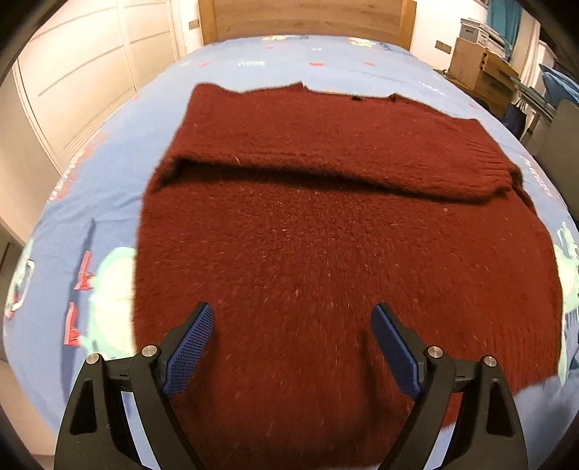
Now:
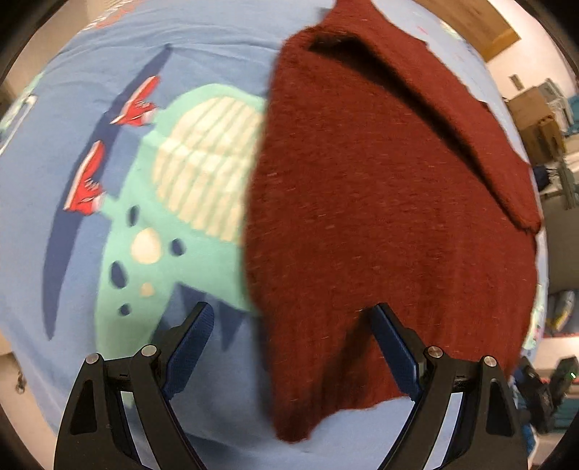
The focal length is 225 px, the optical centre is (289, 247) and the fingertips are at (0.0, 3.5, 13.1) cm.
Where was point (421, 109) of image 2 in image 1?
[269, 173]
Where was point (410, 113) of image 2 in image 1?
[262, 185]
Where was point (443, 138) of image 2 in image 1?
[312, 184]
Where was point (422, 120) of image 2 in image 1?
[278, 183]
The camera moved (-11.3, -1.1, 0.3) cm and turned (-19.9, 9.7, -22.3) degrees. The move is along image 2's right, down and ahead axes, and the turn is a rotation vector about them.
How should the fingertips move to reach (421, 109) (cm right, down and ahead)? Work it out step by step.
Same point in image 1: (269, 173)
Lens distortion: too large to triangulate
Depth by eye ≈ 13.9 cm
Right of the camera ≈ 11.2 cm
Down from the camera ≈ -11.7 cm
From the fingertips = (right, down, depth) − fingertips = (11.2, -11.7, 13.9) − (0.0, 3.5, 13.1) = (11.2, -15.2, 0.8) cm
Would closing now pinch that exact spot? no
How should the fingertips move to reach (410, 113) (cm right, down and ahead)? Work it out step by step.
Same point in image 1: (262, 185)
Lens distortion: too large to triangulate
Depth by eye ≈ 13.6 cm
Right of the camera ≈ 9.6 cm
Down from the camera ≈ -10.6 cm
From the fingertips = (right, down, depth) − fingertips = (9.6, -10.6, 13.6) − (0.0, 3.5, 13.1) = (9.6, -14.1, 0.5) cm
Would closing now pinch that exact spot? no
